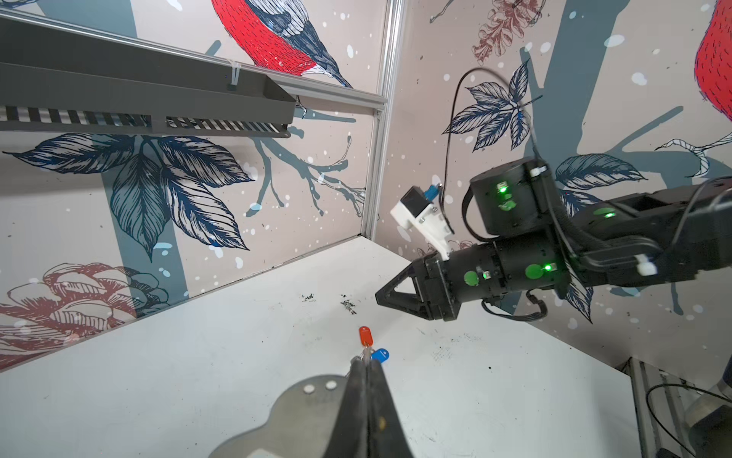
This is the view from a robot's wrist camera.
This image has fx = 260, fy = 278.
| estimated depth of the point at (658, 402) | 44.8 cm |
| additional distance the point at (317, 31) beyond the point at (565, 273) | 35.3 cm |
| the point at (398, 394) vs the point at (284, 71) farther | the point at (284, 71) |
| measured depth of the point at (612, 371) | 49.9 cm |
| the point at (398, 394) to the point at (612, 371) straight line | 43.9 cm |
| the point at (565, 273)–the point at (112, 280) distance | 67.9 cm |
| distance the point at (317, 31) to the point at (284, 71) | 12.5 cm |
